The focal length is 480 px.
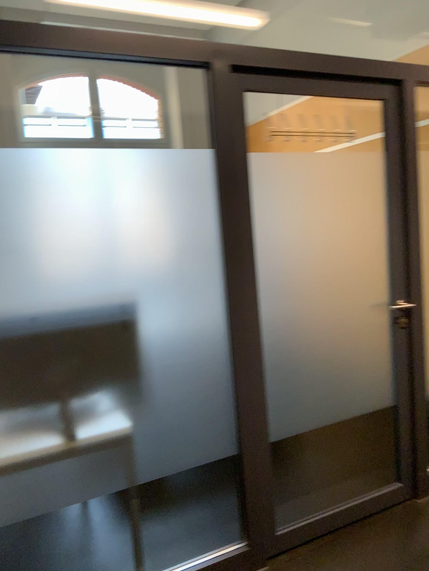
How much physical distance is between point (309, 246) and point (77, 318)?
3.39 feet

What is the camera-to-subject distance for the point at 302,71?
1990 mm

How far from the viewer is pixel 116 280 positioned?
1707mm

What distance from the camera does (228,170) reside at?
184 centimetres

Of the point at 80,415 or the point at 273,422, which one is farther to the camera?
the point at 273,422

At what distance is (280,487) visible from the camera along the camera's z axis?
2.61m

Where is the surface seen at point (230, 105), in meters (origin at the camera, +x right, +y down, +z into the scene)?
(0.06, -0.69, 1.84)

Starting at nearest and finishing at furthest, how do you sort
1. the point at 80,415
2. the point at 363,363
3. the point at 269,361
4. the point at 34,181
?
the point at 34,181 → the point at 80,415 → the point at 269,361 → the point at 363,363

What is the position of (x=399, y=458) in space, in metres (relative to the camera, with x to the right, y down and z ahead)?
(0.95, 0.88, 2.46)

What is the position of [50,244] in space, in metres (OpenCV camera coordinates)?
(-0.55, -0.14, 1.61)

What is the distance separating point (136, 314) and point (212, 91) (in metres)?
0.88

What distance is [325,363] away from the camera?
86.0 inches

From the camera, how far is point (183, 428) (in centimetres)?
186

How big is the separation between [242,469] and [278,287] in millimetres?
802

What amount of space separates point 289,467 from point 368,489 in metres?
0.49

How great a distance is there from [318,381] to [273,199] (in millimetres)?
844

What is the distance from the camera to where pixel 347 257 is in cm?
221

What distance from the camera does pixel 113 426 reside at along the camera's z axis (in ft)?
5.72

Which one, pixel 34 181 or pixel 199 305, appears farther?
pixel 199 305

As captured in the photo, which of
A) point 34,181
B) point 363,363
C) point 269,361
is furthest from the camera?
point 363,363

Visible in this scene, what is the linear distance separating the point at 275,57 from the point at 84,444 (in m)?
1.65

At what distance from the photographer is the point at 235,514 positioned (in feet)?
7.87

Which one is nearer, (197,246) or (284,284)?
(197,246)
